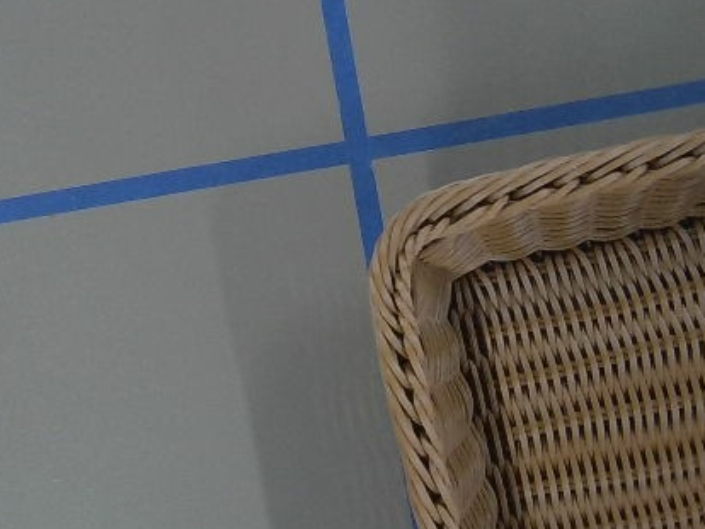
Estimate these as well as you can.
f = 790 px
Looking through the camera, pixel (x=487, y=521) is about thirty-two centimetres away.
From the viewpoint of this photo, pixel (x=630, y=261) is thirty-three centimetres away.
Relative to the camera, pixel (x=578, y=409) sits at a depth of thirty-three centimetres.
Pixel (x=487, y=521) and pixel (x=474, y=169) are fourteen centimetres apart.
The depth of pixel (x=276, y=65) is thirty-four centimetres.
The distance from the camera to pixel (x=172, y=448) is thirty-four centimetres.
